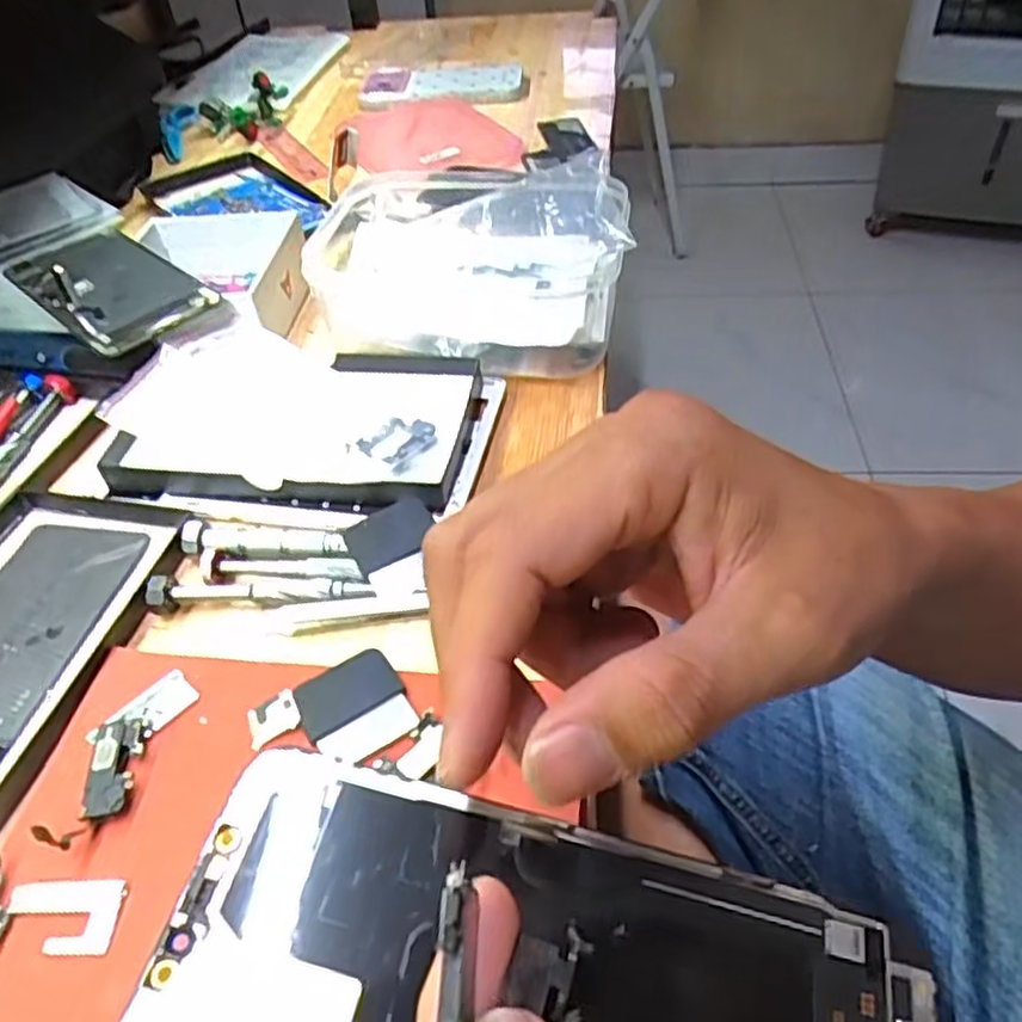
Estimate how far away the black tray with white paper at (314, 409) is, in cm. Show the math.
Endpoints: (104, 406), (474, 424)
Real size ~ 19.2 cm
Size in pixels = sqrt((474 - 104)**2 + (424 - 406)**2) = 370 px
Focal length ~ 800 px
Depth = focal length * real size / size in pixels = 800 * 19.2 / 370 = 41.5 cm
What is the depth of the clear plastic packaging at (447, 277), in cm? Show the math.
Endpoints: (303, 276), (635, 240)
Real size ~ 19.5 cm
Size in pixels = sqrt((635 - 303)**2 + (276 - 240)**2) = 334 px
Depth = focal length * real size / size in pixels = 800 * 19.5 / 334 = 46.7 cm
